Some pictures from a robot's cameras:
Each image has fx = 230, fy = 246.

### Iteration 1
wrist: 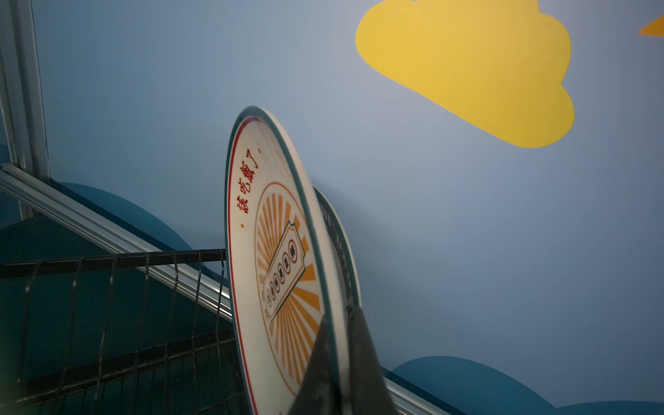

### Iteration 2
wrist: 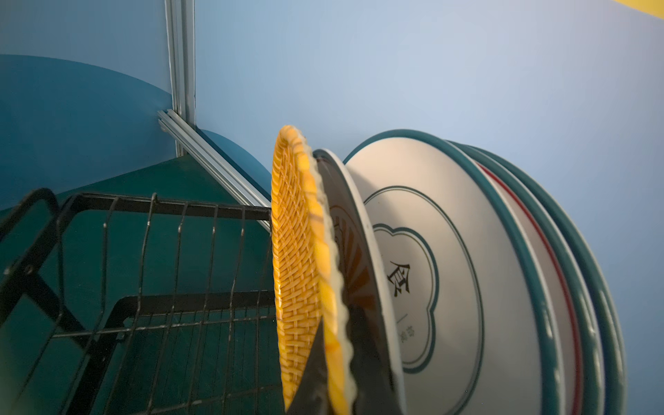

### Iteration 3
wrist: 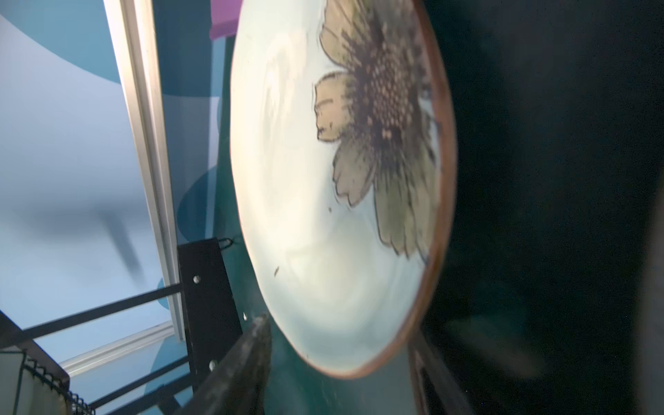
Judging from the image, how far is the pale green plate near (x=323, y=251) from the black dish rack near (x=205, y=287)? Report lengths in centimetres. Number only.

24.0

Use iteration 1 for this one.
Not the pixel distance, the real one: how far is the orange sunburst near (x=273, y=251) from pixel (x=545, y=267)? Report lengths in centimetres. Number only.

36.2

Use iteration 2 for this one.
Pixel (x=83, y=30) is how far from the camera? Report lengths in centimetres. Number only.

34.9

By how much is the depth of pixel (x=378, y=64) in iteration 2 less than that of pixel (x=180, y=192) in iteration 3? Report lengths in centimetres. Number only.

8.9

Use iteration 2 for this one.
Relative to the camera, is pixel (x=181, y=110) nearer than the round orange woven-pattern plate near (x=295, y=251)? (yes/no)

no

